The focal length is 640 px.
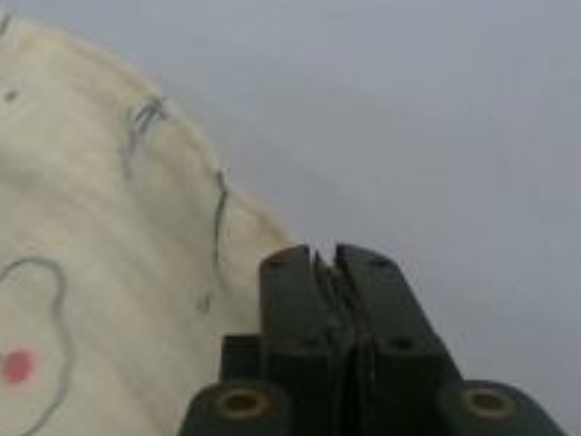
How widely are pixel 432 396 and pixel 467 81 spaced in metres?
0.149

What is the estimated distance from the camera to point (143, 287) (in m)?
0.155

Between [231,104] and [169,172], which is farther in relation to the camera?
[231,104]

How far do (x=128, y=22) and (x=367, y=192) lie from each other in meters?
0.108

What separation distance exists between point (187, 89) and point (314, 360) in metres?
0.144

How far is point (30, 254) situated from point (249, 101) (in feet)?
0.270

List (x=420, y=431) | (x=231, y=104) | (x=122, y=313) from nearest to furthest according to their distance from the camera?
(x=420, y=431), (x=122, y=313), (x=231, y=104)

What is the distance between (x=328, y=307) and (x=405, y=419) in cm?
2.2

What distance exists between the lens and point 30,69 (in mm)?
175

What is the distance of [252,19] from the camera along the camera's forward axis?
22.5cm

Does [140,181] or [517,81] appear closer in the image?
[140,181]

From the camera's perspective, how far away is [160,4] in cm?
23.0

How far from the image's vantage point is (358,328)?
0.090 metres

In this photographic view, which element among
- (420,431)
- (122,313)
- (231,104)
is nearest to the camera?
(420,431)

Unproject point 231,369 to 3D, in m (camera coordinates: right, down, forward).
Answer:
(-0.008, 0.021, 0.088)

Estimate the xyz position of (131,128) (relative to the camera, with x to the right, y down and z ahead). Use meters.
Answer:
(-0.042, -0.023, 0.167)

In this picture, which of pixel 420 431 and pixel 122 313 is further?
pixel 122 313

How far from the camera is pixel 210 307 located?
150 millimetres

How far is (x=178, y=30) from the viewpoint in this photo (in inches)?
8.77

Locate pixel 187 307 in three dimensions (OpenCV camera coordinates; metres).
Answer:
(-0.025, 0.022, 0.152)

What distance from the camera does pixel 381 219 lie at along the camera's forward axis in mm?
178

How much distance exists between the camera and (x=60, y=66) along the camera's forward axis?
0.176 m

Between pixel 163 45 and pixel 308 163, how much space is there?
70mm
